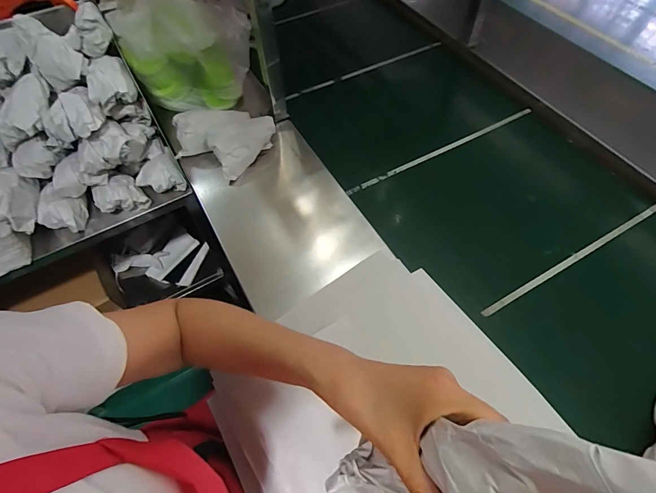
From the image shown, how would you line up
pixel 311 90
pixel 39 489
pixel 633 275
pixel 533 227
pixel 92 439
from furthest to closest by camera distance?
pixel 533 227 → pixel 311 90 → pixel 633 275 → pixel 92 439 → pixel 39 489

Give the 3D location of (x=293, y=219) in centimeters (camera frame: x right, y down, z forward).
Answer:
(-9.4, -7.4, 99.4)

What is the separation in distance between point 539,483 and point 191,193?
704 millimetres

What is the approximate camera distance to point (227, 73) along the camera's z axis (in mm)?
761

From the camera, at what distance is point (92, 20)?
2.055 ft

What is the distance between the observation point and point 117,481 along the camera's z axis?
0.237 m

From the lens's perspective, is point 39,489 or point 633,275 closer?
point 39,489

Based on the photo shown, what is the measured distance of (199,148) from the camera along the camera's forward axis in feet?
2.263

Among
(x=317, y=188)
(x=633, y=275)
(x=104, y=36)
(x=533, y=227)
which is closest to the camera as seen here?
(x=633, y=275)

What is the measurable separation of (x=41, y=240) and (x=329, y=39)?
104.9cm

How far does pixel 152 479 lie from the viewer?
256mm

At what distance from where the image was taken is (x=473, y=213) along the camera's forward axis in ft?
3.409

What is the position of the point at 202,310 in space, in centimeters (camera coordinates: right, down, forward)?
(-13.3, 6.8, 38.2)

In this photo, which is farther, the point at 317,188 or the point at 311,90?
the point at 317,188

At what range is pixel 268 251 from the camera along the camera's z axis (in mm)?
1068

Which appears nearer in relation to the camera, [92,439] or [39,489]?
[39,489]

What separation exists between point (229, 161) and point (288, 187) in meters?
0.318

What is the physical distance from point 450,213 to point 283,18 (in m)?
0.727

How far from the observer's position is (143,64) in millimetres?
685

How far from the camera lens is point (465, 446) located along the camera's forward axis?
8.07 inches

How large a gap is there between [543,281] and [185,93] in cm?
76.5

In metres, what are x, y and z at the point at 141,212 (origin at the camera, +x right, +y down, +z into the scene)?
(-0.359, -0.066, 0.696)

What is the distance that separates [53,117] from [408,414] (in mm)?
688
